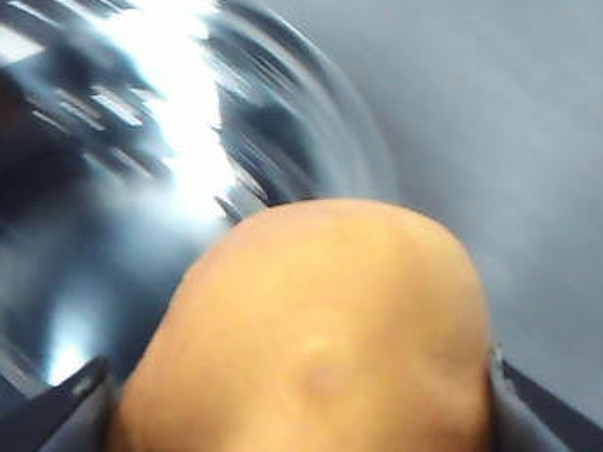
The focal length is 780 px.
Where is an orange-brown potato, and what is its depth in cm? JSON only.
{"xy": [299, 430], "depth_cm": 9.5}
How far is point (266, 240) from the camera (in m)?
0.115
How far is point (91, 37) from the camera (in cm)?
35.1
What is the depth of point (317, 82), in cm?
33.5
